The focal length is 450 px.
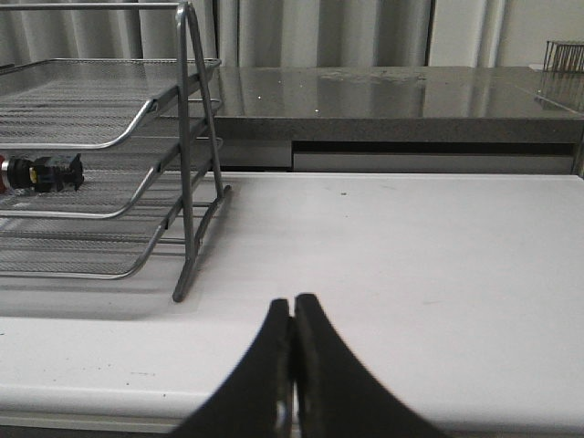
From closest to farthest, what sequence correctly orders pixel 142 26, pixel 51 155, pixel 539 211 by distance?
pixel 51 155 < pixel 539 211 < pixel 142 26

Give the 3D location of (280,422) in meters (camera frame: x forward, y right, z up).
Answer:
(0.063, -0.001, -0.030)

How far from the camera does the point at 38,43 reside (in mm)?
1345

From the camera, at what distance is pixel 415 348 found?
376mm

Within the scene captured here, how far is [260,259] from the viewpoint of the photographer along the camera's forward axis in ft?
1.65

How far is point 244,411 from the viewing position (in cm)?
6.6

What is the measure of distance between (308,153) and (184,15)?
13.87 inches

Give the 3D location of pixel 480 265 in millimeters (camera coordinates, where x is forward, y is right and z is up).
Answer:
(491, 208, -61)

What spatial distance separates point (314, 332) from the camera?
0.09 m

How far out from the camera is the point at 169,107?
1.383ft

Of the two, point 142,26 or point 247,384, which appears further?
point 142,26

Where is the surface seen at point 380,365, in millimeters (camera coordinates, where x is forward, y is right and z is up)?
(360, 73, -125)

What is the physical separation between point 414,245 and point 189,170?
27.2 cm

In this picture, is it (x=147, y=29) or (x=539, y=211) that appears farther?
(x=147, y=29)

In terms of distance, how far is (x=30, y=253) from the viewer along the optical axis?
50.8cm

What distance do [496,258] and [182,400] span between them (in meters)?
0.36

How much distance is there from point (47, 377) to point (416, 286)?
336 millimetres

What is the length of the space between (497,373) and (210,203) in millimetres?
384

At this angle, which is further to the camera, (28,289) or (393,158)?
(393,158)

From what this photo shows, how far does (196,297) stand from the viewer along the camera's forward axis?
1.443 feet

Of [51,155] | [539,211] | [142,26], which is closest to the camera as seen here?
[51,155]

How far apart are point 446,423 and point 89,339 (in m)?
0.29

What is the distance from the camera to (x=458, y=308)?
1.387ft
